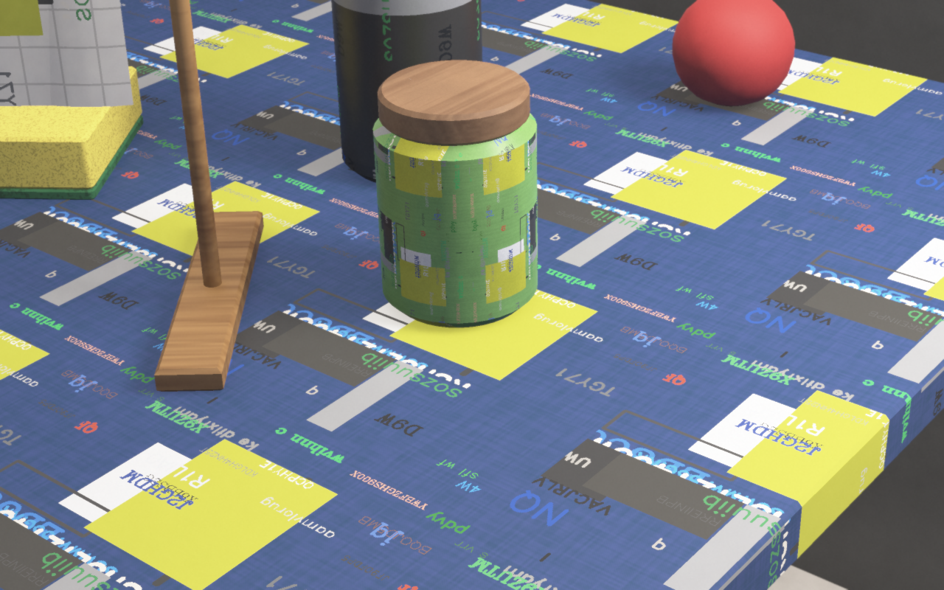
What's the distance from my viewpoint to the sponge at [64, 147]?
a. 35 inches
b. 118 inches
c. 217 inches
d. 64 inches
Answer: a.
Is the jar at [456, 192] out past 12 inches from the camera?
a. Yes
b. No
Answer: a.
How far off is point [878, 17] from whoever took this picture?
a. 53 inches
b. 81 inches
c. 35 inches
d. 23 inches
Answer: a.
